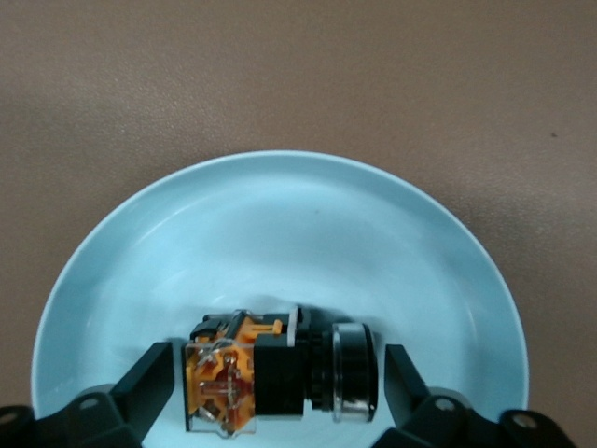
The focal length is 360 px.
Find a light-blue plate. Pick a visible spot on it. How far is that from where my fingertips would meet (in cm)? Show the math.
Where the fingertips would meet: at (278, 364), depth ≈ 16.4 cm
Light-blue plate: at (266, 231), depth ≈ 14.2 cm
Ahead = object depth - fingertip depth = 14.2 - 16.4 = -2.2 cm
Right of the fingertips ≈ -0.3 cm
Down from the fingertips ≈ -6.1 cm
Total distance = √(ahead² + right² + down²) = √((-2.2)² + (-0.3)² + (-6.1)²) = 6.5 cm
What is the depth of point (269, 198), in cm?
13.9
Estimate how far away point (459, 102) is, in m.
0.141
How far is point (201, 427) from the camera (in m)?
0.126
